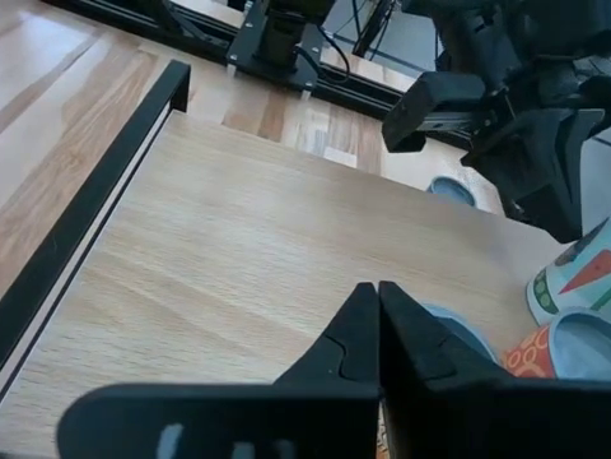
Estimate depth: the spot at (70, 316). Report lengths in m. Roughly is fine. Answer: approx. 0.17 meters
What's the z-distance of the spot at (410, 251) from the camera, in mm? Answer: approx. 242 millimeters
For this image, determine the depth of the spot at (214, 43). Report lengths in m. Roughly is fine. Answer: approx. 0.57 meters
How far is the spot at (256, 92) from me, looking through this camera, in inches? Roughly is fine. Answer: approx. 22 inches
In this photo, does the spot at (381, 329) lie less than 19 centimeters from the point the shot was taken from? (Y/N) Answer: Y
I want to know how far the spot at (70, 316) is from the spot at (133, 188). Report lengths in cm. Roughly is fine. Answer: approx. 7 centimeters
